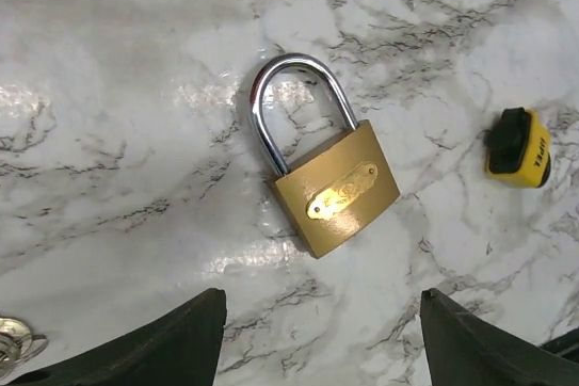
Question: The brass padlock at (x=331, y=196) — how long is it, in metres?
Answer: 0.099 m

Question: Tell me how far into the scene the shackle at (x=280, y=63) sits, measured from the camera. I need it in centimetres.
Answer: 20.6 cm

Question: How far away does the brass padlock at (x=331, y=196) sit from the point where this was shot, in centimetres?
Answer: 22.3 cm

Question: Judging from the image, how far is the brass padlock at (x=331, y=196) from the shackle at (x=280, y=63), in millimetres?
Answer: 71 mm

